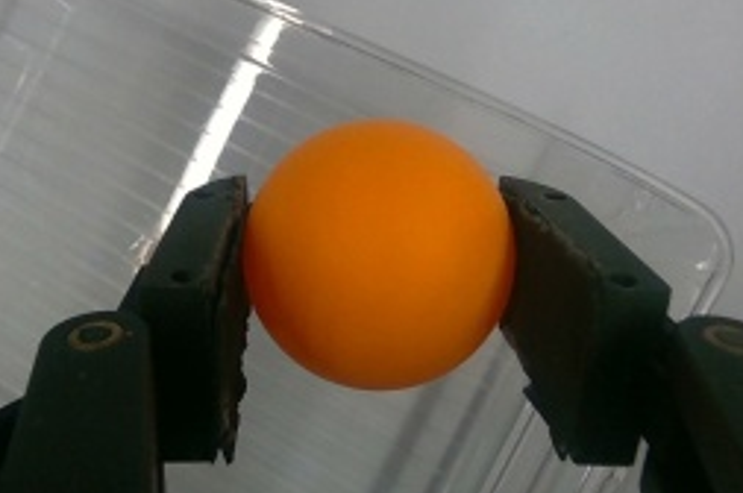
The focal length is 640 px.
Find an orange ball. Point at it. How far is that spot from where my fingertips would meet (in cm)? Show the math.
Where the fingertips would meet: pixel (371, 230), depth ≈ 11.4 cm
Orange ball: pixel (380, 247), depth ≈ 7.4 cm
Forward = object depth − fingertip depth = 7.4 − 11.4 = -4.0 cm
Right of the fingertips ≈ -0.2 cm
Down from the fingertips ≈ -0.1 cm
Straight-line distance = √(forward² + right² + down²) = √((-4.0)² + (-0.2)² + (-0.1)²) = 4.0 cm
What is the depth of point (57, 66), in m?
0.239
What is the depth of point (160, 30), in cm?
23.3
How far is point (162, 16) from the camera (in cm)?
23.3
